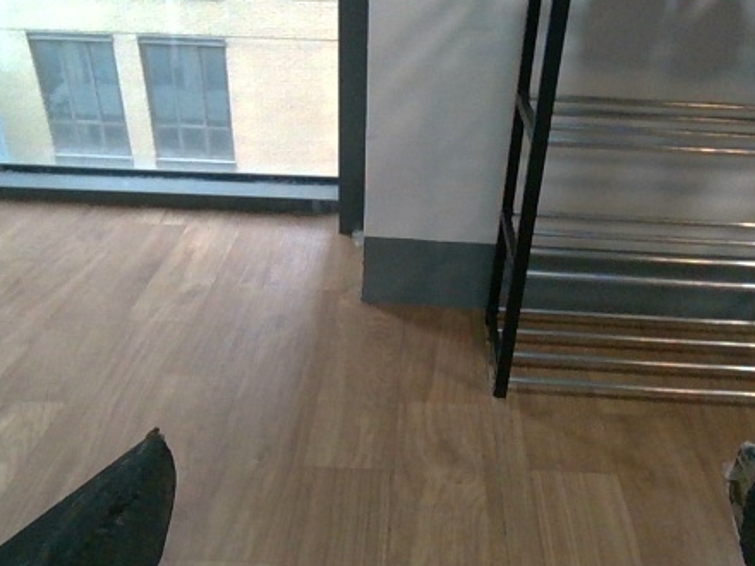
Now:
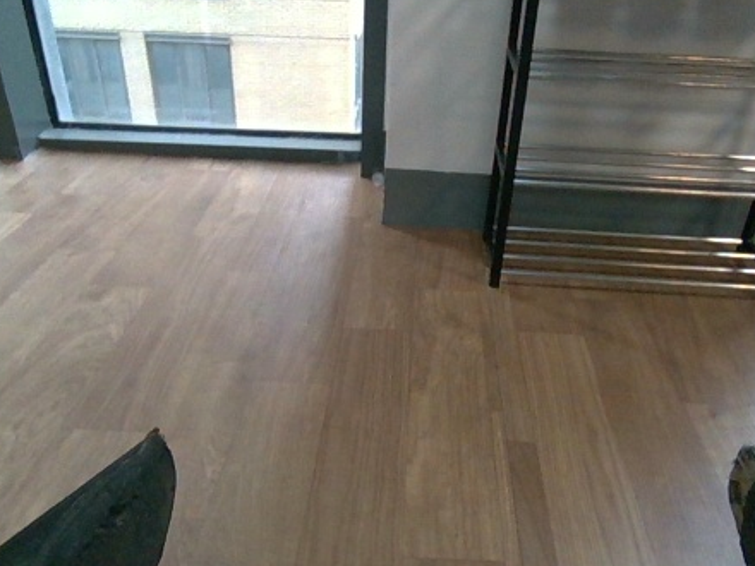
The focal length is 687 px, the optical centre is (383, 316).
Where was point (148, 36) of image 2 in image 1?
[141, 39]
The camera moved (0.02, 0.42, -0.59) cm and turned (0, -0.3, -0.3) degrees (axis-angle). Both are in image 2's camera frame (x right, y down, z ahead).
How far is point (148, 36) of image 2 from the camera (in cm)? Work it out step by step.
Match in image 1: (141, 39)
Lens distortion: small
With the camera's turn undone = (141, 39) rotated by (0, 0.3, 0.3) degrees = (146, 38)
Parallax in x = 146 − 148 = -2 px, too small to triangulate
Depth by eye ≈ 165.9 cm
